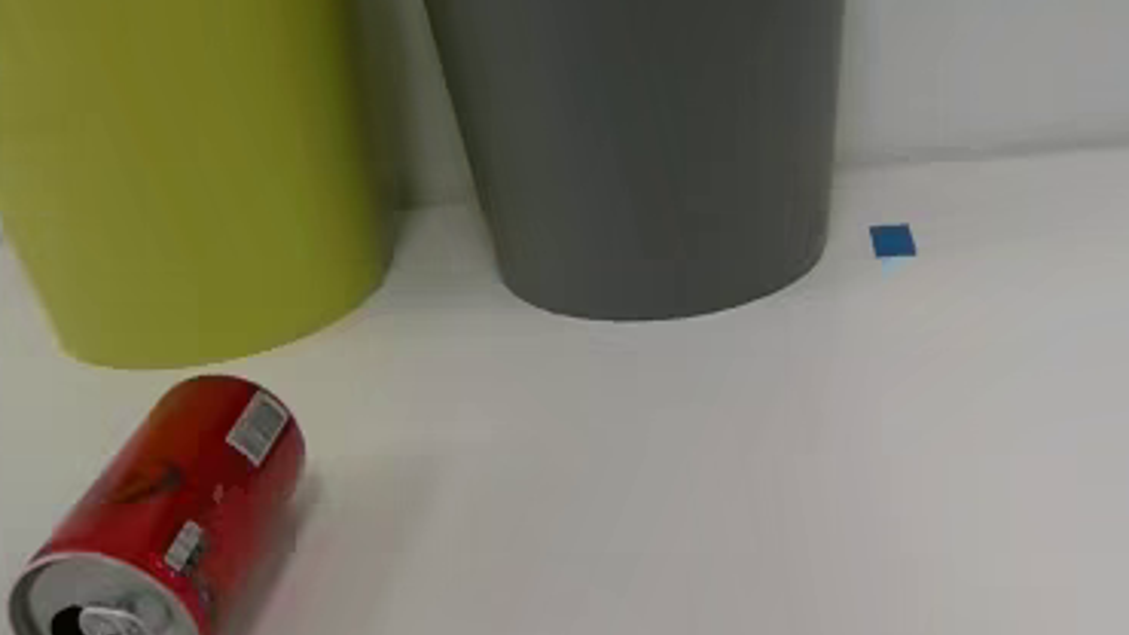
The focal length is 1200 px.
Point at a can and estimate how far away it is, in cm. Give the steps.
Pixel: (147, 572)
Edge pixels: (96, 482), (237, 595)
Apparent size = √((237 - 96)² + (595 - 482)²) = 181 px
Real size ≈ 5.0 cm
Distance = focal length × real size / apparent size = 1200 × 5.0 / 181 = 33.1 cm
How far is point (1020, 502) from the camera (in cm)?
37.8
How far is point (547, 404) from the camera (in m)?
0.461
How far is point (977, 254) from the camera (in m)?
0.541
